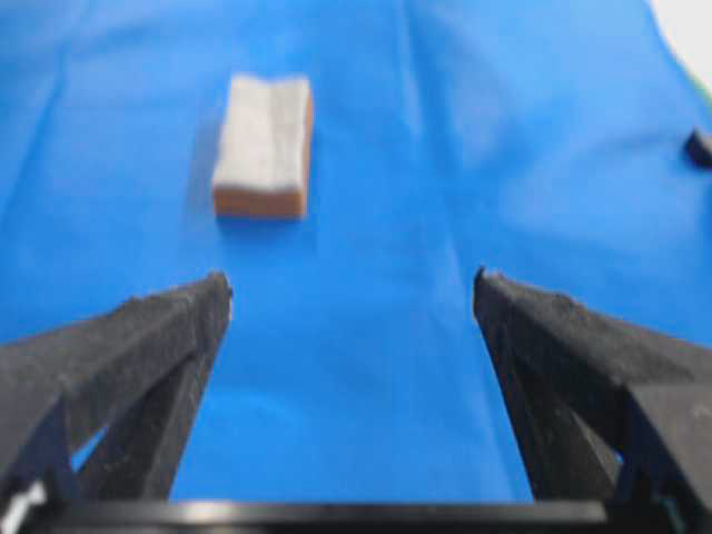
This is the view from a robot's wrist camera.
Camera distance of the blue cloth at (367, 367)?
37.4 centimetres

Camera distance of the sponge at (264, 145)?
44.6 centimetres

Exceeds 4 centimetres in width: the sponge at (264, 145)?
Yep

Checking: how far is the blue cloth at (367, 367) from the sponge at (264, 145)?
16.1 centimetres

